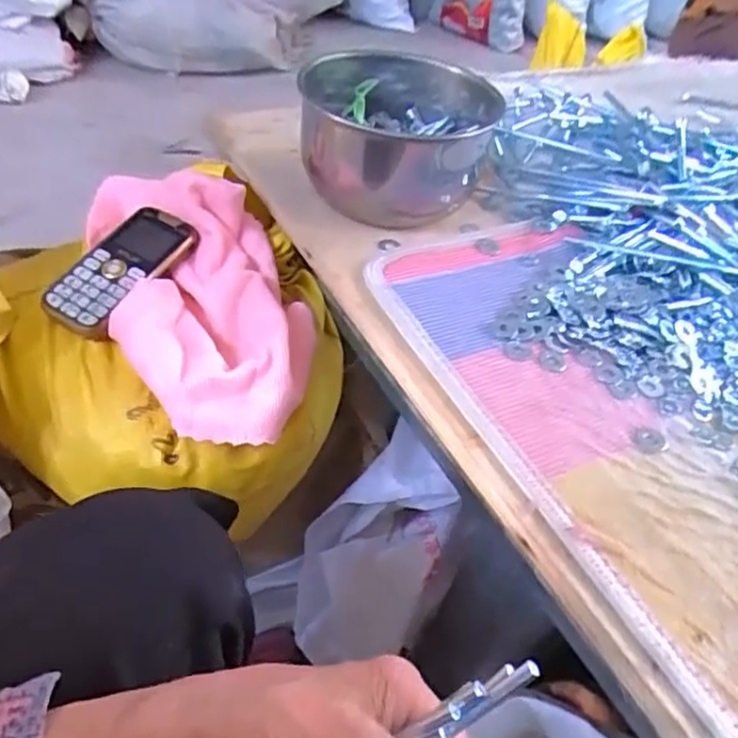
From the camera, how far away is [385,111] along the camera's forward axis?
26.11 inches

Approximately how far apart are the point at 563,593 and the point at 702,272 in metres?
0.302

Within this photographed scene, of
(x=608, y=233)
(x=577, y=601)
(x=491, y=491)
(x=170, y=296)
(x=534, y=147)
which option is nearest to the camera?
(x=577, y=601)

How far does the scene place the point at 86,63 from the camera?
1.550 metres

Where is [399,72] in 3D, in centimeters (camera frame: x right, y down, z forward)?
(2.9, -27.9, 62.1)

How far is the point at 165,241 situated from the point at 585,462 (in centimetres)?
36.1

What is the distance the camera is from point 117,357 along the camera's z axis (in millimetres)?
482

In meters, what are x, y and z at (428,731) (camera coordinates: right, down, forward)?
(0.022, 0.136, 0.247)

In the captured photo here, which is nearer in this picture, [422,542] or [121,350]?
[121,350]

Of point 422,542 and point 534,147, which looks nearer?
point 422,542

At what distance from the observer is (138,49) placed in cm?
180.1

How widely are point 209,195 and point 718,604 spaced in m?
0.448

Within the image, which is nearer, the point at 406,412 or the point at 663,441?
the point at 663,441

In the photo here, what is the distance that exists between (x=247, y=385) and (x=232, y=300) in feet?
0.311

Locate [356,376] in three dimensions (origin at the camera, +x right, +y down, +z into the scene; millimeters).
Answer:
(-12, 7, 616)

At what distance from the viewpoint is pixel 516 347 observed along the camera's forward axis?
1.482ft

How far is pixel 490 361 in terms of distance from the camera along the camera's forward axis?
1.438 feet

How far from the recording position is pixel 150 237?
1.751ft

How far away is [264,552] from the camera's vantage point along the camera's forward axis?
0.648 metres

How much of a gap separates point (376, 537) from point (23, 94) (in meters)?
1.337

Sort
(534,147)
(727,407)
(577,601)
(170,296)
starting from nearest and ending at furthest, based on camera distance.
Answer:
(577,601), (727,407), (170,296), (534,147)

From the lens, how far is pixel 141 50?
179.0 cm

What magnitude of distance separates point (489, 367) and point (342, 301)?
122 millimetres
